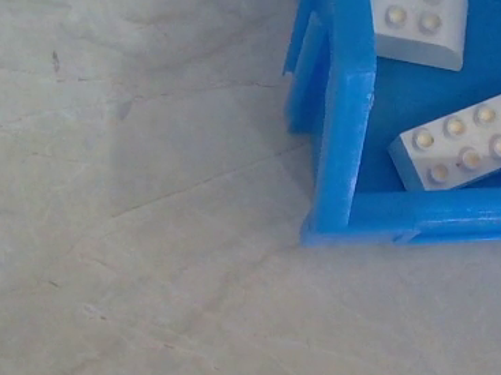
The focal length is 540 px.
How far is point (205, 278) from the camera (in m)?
0.25
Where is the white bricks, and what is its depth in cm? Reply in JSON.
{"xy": [467, 139], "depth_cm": 24.1}
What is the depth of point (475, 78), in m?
0.27
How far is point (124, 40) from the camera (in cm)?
26.1
